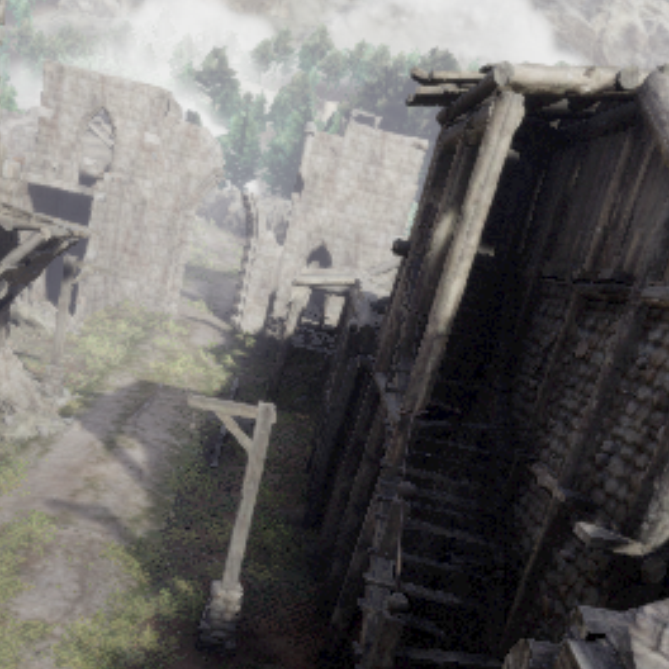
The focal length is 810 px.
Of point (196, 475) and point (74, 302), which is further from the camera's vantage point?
point (74, 302)

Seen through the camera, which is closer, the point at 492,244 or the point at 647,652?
the point at 647,652

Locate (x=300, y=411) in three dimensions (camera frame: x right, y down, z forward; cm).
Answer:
(-143, 326, 3306)

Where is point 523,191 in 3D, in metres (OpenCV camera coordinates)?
(3.87, -2.76, 18.40)

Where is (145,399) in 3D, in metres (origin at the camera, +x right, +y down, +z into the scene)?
(-6.93, 2.44, 29.47)

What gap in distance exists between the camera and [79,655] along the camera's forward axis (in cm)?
1306

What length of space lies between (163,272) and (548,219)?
30024mm

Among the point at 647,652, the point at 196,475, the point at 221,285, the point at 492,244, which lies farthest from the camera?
the point at 221,285

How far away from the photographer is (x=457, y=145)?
638 inches

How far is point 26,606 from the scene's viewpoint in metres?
14.2

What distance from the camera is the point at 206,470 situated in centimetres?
2426

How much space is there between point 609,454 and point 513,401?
4938mm

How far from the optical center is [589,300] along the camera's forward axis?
13.6 metres

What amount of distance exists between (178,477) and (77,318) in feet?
57.7

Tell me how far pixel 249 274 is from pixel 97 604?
30.4m

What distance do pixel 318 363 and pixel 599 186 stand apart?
27.9 m

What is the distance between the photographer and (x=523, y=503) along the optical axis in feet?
43.9

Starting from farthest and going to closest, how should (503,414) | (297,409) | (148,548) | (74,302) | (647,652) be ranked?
(74,302)
(297,409)
(148,548)
(503,414)
(647,652)

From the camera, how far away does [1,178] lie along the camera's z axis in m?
22.7

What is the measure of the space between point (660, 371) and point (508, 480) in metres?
4.43

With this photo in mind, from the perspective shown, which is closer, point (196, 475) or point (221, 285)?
point (196, 475)

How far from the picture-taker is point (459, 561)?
13046 millimetres

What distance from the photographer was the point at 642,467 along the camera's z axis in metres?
9.91
